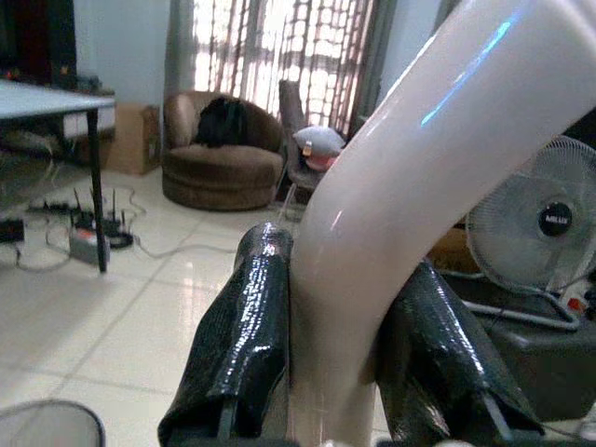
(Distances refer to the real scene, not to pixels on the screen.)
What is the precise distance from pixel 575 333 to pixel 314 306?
48.00 inches

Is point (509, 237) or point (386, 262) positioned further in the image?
point (509, 237)

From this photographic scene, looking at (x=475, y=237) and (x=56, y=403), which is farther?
(x=475, y=237)

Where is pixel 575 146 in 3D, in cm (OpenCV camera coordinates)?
(70.9, -19.3, 96.3)

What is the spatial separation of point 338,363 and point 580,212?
1131 millimetres

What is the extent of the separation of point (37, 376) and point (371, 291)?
1.172 m

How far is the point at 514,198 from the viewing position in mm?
981

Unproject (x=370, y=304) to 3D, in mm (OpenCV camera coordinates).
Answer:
(12, 14, 65)

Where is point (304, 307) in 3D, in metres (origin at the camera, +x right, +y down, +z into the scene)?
(0.001, 0.016, 0.070)

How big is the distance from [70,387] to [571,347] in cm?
127.0

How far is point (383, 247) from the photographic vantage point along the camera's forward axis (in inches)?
2.40

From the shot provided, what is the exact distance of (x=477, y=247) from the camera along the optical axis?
101.0 cm

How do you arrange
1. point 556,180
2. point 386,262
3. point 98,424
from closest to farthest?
point 386,262
point 98,424
point 556,180

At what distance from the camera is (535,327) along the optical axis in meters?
0.998

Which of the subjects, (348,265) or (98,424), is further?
(98,424)

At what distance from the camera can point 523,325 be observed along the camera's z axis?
999 millimetres

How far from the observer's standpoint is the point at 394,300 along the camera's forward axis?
0.066 m

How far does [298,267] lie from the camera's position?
7.1cm

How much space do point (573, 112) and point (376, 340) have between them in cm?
6.2

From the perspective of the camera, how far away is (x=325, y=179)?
0.074 m

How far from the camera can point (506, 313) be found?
1.005 meters

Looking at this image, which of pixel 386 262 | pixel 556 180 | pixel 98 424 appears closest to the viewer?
pixel 386 262
